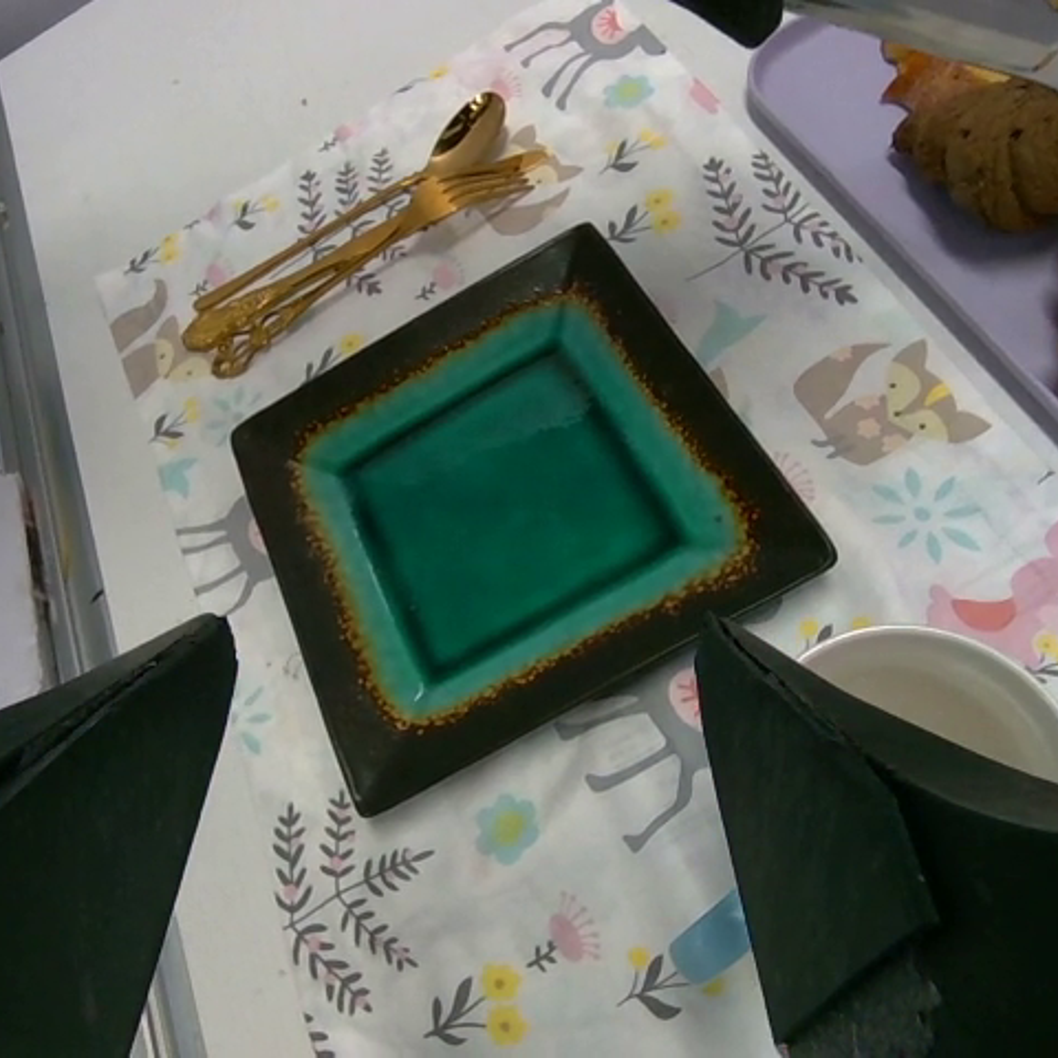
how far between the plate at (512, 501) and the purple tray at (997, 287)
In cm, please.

22.3 cm

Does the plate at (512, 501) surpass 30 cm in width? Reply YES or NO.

NO

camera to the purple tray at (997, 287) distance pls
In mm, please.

358 mm

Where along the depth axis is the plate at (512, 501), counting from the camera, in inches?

15.0 in

